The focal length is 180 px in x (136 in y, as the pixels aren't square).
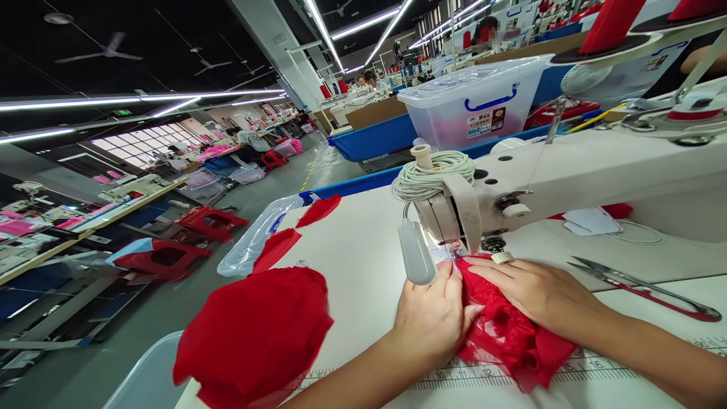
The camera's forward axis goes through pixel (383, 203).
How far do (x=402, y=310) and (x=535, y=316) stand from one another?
145 mm

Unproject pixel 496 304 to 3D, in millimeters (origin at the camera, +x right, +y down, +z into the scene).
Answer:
(135, 161, 216)

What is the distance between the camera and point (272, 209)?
39.32 inches

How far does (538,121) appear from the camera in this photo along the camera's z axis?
1.497 meters

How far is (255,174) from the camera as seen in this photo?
4.736 metres

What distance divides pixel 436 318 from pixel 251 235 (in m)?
0.895

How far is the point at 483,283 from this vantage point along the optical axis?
260 mm

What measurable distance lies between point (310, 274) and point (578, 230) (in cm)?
47.1

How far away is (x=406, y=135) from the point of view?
172.7cm

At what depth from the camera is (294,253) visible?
0.446 m

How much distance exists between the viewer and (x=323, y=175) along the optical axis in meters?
3.335

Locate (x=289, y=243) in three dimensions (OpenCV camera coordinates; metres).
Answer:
(-0.254, 0.143, 0.485)

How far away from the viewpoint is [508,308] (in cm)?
21.0

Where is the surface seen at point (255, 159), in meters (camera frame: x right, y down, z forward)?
(-3.552, -1.609, 5.012)

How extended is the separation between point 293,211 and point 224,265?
443mm

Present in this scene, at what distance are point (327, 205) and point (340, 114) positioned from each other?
164.0cm

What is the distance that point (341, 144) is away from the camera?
1.544m
